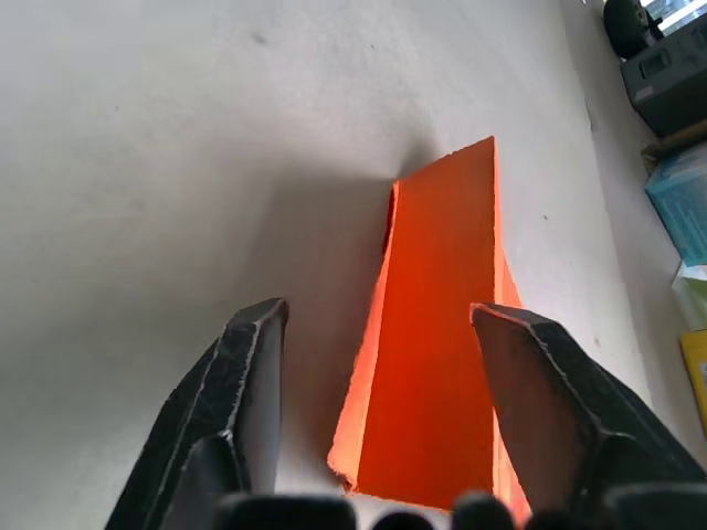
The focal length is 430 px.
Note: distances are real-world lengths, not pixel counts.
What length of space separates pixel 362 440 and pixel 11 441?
0.260 ft

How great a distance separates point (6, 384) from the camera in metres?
0.077

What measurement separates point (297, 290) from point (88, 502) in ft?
0.220

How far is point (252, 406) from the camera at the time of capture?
0.070 meters

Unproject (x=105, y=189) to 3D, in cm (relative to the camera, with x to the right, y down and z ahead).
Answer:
(-5.8, -1.7, 10.0)

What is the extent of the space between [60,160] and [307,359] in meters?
0.076

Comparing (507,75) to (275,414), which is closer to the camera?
(275,414)

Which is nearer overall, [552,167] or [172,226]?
[172,226]

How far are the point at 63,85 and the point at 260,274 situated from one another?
0.213 feet

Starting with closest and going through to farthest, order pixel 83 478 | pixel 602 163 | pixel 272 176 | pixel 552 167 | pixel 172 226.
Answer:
1. pixel 83 478
2. pixel 172 226
3. pixel 272 176
4. pixel 552 167
5. pixel 602 163

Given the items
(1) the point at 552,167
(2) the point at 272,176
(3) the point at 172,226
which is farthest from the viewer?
(1) the point at 552,167

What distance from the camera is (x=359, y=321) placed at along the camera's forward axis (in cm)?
13.6

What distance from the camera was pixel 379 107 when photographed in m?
0.184

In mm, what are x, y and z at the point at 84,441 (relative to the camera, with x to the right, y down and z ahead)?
(-51, 34, 81)

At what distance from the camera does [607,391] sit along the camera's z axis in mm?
65

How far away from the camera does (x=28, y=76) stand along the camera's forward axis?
0.096m

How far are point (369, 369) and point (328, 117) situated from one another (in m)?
0.092

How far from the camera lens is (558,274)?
0.788 ft

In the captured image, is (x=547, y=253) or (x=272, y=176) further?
(x=547, y=253)

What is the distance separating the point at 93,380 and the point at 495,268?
0.108 m

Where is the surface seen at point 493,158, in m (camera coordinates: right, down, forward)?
(0.047, -0.035, 0.146)

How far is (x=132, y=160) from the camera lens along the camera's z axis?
0.106 m

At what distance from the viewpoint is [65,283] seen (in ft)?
0.290
